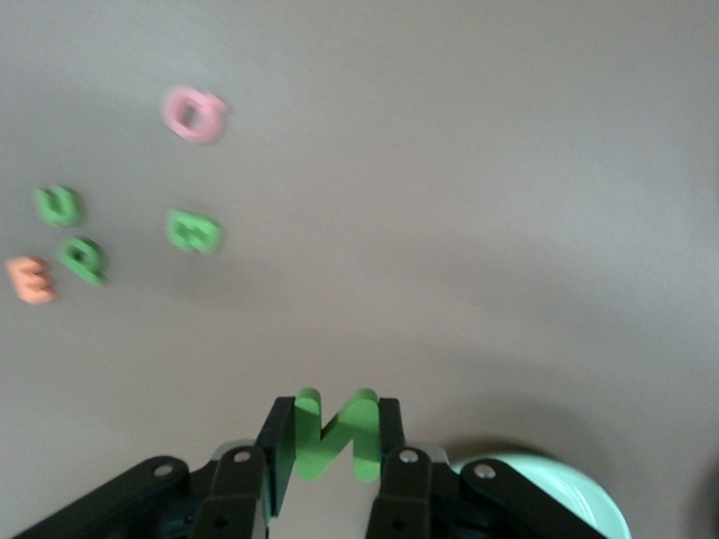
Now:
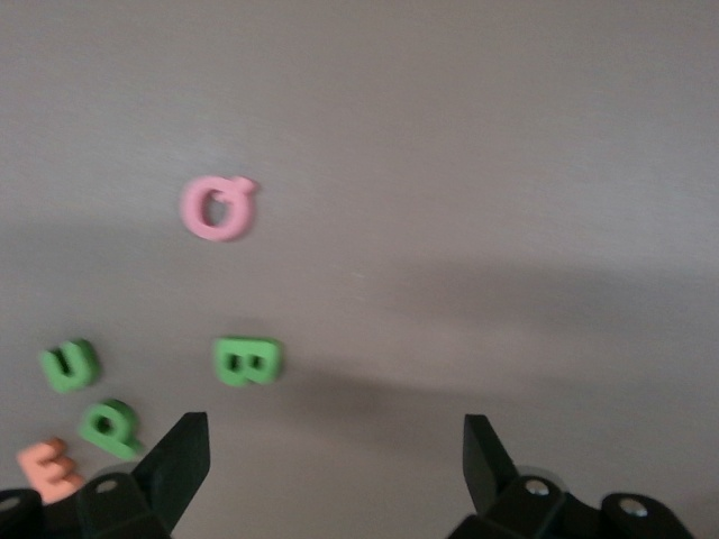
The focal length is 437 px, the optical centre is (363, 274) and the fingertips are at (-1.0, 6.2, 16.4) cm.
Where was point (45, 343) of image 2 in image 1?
[40, 182]
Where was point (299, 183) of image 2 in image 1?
[257, 111]
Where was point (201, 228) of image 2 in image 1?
[175, 125]
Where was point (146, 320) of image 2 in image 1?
[123, 186]
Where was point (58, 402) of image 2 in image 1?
[44, 229]
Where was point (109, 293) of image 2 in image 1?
[98, 158]
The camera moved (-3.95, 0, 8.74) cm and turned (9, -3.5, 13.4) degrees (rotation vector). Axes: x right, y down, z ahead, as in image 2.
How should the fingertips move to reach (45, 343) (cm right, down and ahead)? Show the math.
In image 1: (40, 182)
Lens distortion: small
With the camera's turn undone = (40, 182) rotated by (-9, 3.5, -13.4) degrees = (77, 324)
Shift in x = 77 - 45 = 32 px
Pixels from centre = 77 - 363 = -286 px
Depth = (focal length × move right - pixels from centre × move ahead) / shift = (437 × (-3.95) - (-286) × 8.74) / 32 = (-1726.15 - (-2499.64)) / 32 = 773.49 / 32 = 24.2 cm
Right of the camera ≈ -17.8 cm
Down from the camera ≈ 3.8 cm
Offset = (right, down, depth) - fingertips = (-17.8, 3.8, 24.2) - (-1.0, 6.2, 16.4) = (-16.8, -2.4, 7.8) cm
Between the fingers? no
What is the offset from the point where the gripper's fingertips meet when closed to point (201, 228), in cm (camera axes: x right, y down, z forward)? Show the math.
In image 1: (175, 125)
Lens distortion: small, but the point shifts too little to triangulate reliably
Depth ≈ 22.0 cm
Right of the camera = (x - centre x) × depth / focal length = (201 - 363) × 22.0 / 437 = -8.2 cm
Down from the camera = (y - centre y) × depth / focal length = (228 - 274) × 22.0 / 437 = -2.3 cm
Offset = (right, down, depth) - fingertips = (-8.2, -2.3, 22.0) - (-1.0, 6.2, 16.4) = (-7.2, -8.5, 5.6) cm
Between the fingers? no
